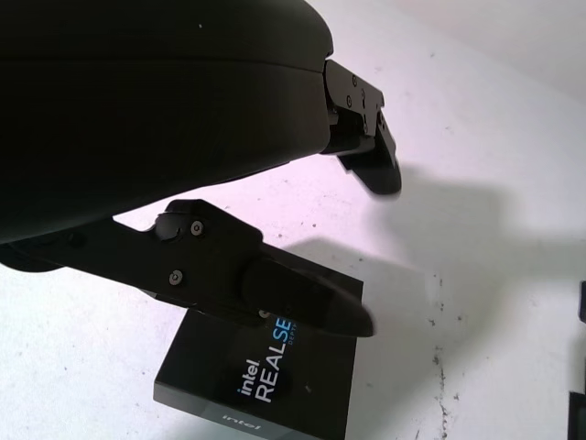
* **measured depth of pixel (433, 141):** 434 millimetres
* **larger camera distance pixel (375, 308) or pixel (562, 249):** Pixel (562, 249)
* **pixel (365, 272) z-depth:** 316 millimetres
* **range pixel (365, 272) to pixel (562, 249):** 273 millimetres
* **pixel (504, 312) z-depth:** 346 millimetres
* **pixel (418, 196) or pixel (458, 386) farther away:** Pixel (418, 196)
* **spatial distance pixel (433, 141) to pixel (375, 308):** 236 millimetres
